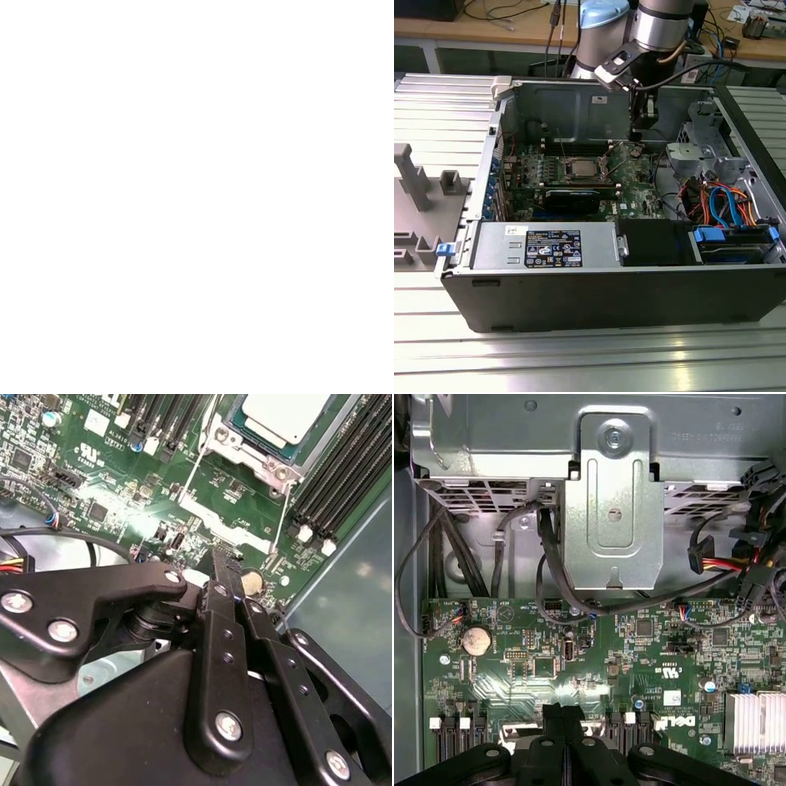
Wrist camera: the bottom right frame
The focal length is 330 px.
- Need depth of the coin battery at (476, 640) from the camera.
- Around 234 millimetres.
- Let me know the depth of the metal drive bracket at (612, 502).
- Around 158 millimetres.
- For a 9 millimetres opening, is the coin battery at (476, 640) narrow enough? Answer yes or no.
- No.
